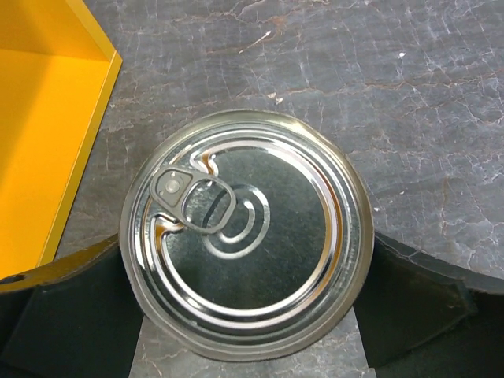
[request] How wide does the pull-tab can seen at (247,234) measure in millimetres? Roughly is fine. Don't use digits.
[reply] Eighty-one millimetres
